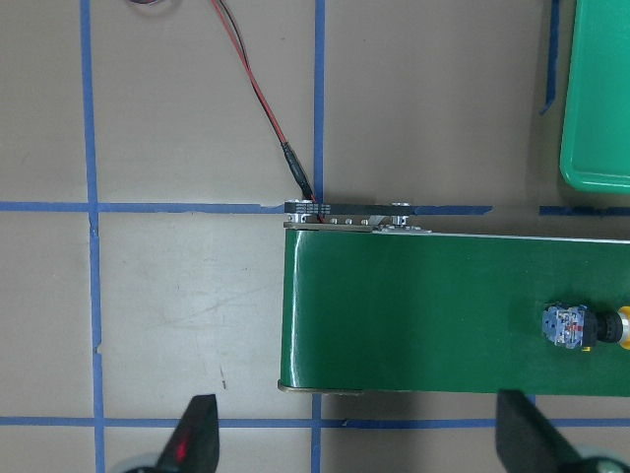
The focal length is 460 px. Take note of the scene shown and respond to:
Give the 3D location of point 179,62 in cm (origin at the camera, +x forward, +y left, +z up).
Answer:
(47.1, 14.2, 18.1)

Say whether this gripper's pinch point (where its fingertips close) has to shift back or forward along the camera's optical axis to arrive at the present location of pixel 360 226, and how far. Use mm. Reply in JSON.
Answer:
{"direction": "forward", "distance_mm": 256}

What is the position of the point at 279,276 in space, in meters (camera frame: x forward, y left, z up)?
(0.494, 0.042, -0.041)

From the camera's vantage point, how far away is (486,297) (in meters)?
0.423

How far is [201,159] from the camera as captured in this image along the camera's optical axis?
1.576 feet

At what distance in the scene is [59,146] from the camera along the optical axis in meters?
0.476

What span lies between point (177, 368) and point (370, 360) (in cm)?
21.8

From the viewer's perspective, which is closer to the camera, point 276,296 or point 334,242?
point 334,242

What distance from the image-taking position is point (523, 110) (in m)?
0.481

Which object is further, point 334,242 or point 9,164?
point 9,164

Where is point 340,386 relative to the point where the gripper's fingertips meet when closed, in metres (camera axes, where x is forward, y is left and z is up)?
(0.265, -0.009, -0.081)

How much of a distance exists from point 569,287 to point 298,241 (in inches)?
10.08

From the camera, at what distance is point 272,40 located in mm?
470

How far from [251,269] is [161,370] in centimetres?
14.9

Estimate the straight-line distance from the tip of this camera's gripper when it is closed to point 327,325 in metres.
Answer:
0.262

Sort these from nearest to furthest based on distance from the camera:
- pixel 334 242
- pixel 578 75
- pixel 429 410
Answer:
1. pixel 334 242
2. pixel 578 75
3. pixel 429 410

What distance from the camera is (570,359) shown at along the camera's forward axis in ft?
1.411

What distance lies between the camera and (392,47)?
47.3cm

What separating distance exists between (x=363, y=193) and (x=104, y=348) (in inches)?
12.88

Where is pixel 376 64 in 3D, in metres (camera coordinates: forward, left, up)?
(0.474, -0.061, 0.180)

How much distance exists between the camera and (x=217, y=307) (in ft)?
1.626

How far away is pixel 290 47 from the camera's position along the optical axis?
18.56 inches

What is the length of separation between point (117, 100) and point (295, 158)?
0.635 ft

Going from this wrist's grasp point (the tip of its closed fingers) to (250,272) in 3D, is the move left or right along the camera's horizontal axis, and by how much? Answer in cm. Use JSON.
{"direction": "left", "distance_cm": 8.5}

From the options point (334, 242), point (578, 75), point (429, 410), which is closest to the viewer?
point (334, 242)

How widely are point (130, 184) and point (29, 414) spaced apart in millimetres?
280

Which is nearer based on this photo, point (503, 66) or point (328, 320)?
point (328, 320)
